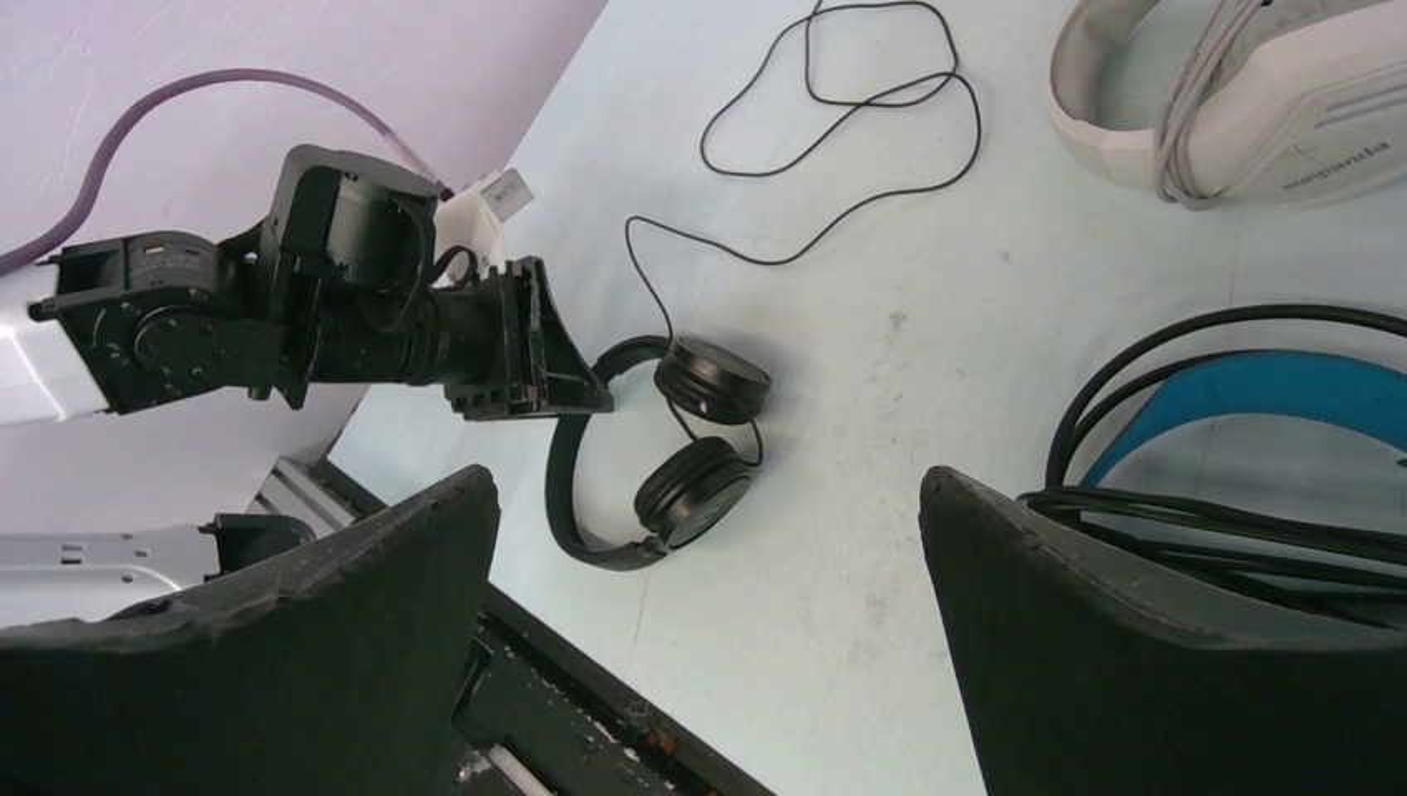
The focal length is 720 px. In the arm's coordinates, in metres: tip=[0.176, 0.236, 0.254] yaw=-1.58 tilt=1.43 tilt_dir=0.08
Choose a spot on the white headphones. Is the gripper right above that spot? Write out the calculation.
White headphones: pixel (1291, 136)
Going straight down, the gripper lands at: (986, 660)
Error right in the image ≈ 0.176 m
Error up in the image ≈ 0.187 m
Image right, in the arm's axes = (cos(yaw), sin(yaw)) = (cos(-1.58), sin(-1.58)) = (-0.009, -1.000)
Image up, in the arm's axes = (-sin(yaw), cos(yaw)) = (1.000, -0.009)
Move = error right * image right + error up * image up = 0.176 * (-0.009, -1.000) + 0.187 * (1.000, -0.009) = (0.185, -0.178) m
Target = tip + move = (0.176, 0.236) + (0.185, -0.178) = (0.361, 0.058) m
Distance to move = sqrt(0.185^2 + (-0.178)^2) = 0.257 m
Lined up (within 0.02 m)? 0.257 >= 0.02, so no
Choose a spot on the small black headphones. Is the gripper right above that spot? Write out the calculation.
Small black headphones: pixel (710, 382)
Going straight down, the gripper lands at: (986, 660)
Error right in the image ≈ -0.111 m
Error up in the image ≈ 0.155 m
Image right, in the arm's axes = (cos(yaw), sin(yaw)) = (cos(-1.58), sin(-1.58)) = (-0.009, -1.000)
Image up, in the arm's axes = (-sin(yaw), cos(yaw)) = (1.000, -0.009)
Move = error right * image right + error up * image up = -0.111 * (-0.009, -1.000) + 0.155 * (1.000, -0.009) = (0.156, 0.110) m
Target = tip + move = (0.176, 0.236) + (0.156, 0.110) = (0.332, 0.346) m
Distance to move = sqrt(0.156^2 + 0.110^2) = 0.191 m
Lined up (within 0.02 m)? 0.191 >= 0.02, so no
